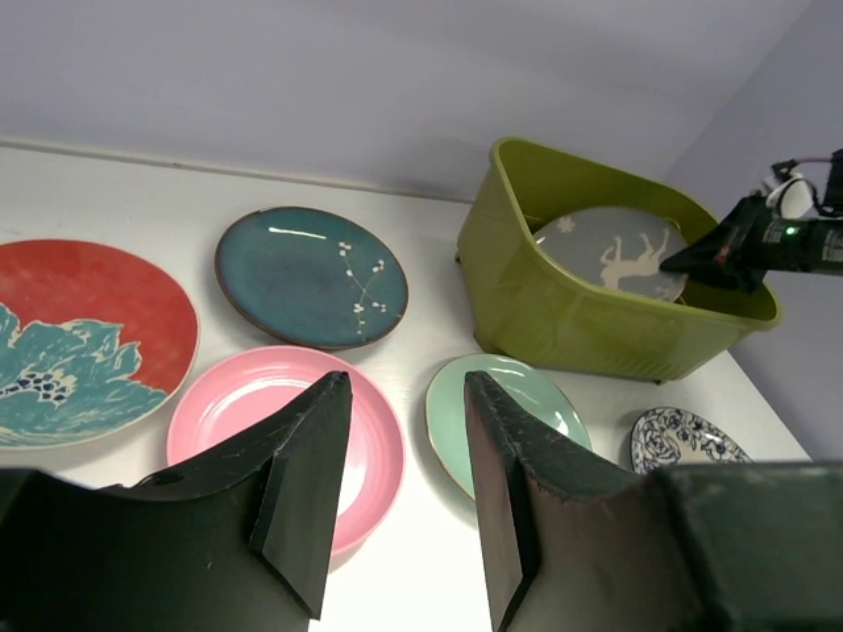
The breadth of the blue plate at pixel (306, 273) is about twenty-one centimetres.
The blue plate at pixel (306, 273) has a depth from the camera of fifty-nine centimetres.
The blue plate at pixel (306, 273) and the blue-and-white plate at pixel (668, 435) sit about forty-eight centimetres from each other.
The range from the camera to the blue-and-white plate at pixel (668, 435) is sixty-four centimetres.
